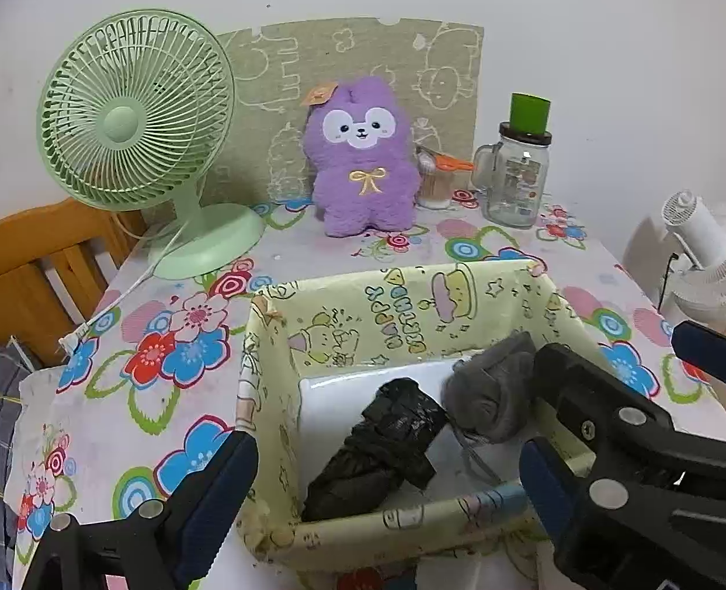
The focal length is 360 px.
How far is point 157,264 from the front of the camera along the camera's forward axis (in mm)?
417

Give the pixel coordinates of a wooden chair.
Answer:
(14, 274)

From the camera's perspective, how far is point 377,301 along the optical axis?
23.2 centimetres

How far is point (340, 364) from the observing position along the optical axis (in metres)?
0.259

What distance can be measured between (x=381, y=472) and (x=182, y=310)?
28.5cm

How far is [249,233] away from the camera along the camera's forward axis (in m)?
0.454

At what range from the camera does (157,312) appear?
0.360 metres

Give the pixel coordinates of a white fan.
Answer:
(721, 256)

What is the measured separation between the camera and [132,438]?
9.43 inches

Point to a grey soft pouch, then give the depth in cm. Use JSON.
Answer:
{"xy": [493, 391], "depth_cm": 19.1}

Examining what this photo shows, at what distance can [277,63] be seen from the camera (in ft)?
1.386

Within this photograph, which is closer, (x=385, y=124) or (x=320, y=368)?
(x=320, y=368)

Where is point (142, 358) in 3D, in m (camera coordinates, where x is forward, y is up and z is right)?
(0.306, -0.056, -0.220)

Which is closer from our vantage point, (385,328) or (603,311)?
(385,328)

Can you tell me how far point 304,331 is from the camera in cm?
23.9

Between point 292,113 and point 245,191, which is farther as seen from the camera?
point 245,191

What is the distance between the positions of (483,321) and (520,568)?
17.6 cm

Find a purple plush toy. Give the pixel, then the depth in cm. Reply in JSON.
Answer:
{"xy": [362, 163], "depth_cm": 41.6}

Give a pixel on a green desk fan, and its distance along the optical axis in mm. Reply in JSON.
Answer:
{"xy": [137, 122], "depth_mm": 250}

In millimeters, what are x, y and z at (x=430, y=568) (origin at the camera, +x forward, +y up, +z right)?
(155, -151, 36)

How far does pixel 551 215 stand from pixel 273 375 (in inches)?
19.42

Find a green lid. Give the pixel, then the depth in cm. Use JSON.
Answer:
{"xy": [529, 114], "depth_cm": 37.6}

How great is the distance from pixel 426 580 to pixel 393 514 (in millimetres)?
89
